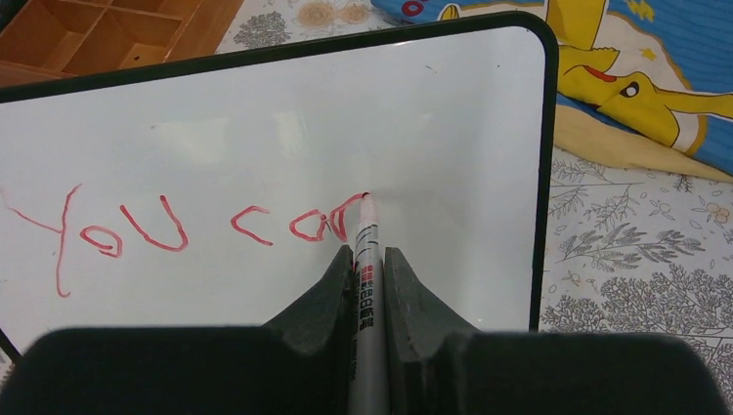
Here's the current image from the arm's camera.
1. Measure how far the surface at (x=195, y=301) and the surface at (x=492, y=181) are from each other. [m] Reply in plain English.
Measured in 3D, the distance from the surface at (x=195, y=301) to the surface at (x=492, y=181) is 0.159 m.
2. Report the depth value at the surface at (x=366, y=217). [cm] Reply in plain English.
From the viewpoint of this photo, the surface at (x=366, y=217) is 17.6 cm away.
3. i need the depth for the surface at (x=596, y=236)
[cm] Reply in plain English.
Relative to the camera, the surface at (x=596, y=236) sits at a depth of 32.3 cm.
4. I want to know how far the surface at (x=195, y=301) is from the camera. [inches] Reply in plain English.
The distance between the lens and the surface at (x=195, y=301) is 8.6 in.
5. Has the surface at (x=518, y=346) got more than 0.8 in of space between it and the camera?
yes
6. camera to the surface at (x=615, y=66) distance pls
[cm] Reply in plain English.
Along the camera's viewing axis, the surface at (x=615, y=66) is 36.2 cm out.
